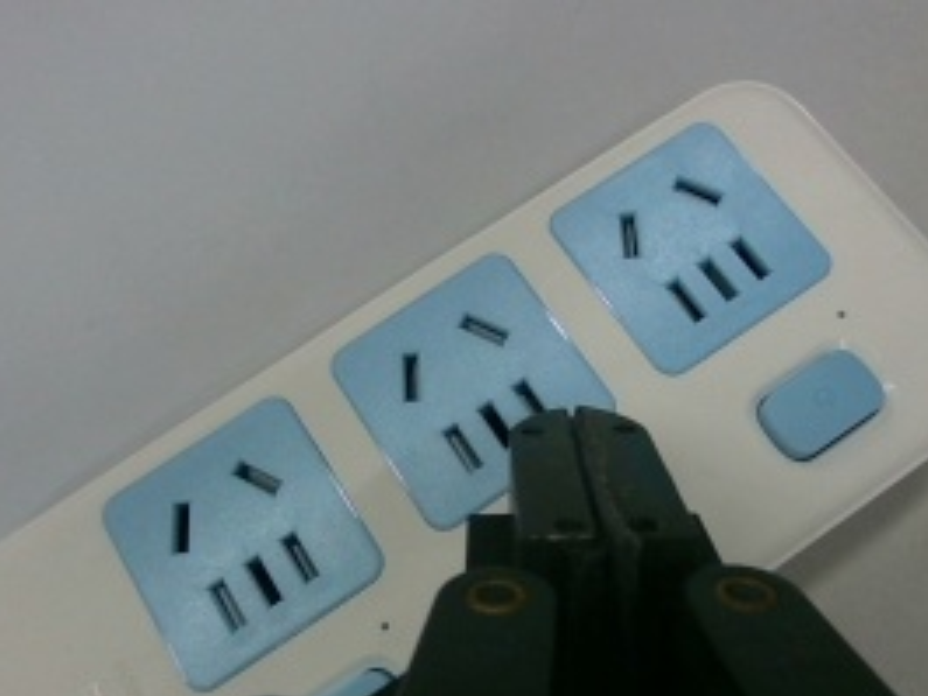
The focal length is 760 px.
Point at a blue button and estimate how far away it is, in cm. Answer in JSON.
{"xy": [824, 400], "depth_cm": 11.4}
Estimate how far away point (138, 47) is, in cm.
17.8
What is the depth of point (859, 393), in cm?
11.5
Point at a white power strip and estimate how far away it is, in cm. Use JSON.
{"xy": [894, 285], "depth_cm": 12.0}
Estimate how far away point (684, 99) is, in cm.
16.7
